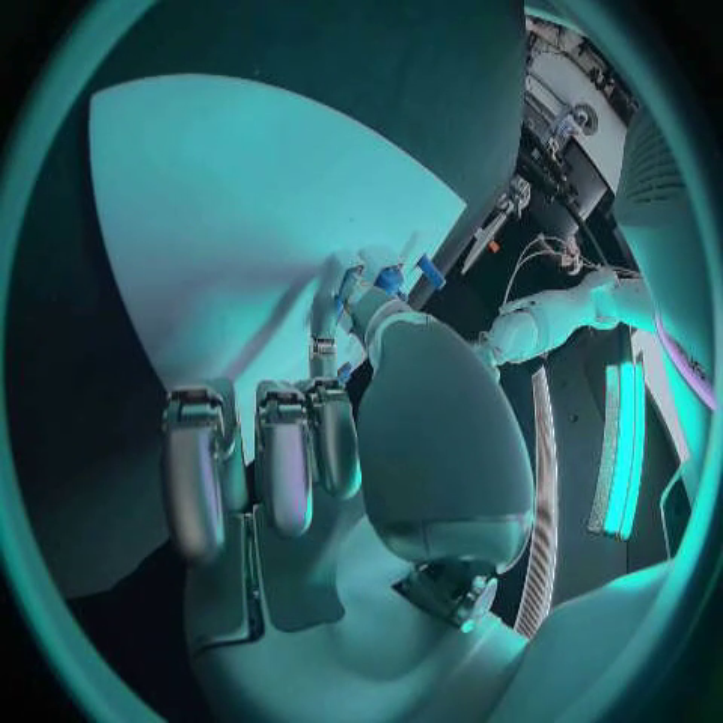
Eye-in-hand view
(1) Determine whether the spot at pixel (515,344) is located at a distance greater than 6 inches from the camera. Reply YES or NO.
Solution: YES
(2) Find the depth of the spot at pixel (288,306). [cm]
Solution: It's roughly 12.8 centimeters from the lens.
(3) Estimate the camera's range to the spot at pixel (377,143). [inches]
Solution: The camera is 3.2 inches from the spot at pixel (377,143).
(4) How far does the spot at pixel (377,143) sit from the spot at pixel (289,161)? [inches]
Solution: My estimate is 2.0 inches.
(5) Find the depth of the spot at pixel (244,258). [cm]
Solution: I'd estimate 7.8 centimeters.
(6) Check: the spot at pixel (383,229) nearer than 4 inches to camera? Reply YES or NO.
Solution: NO
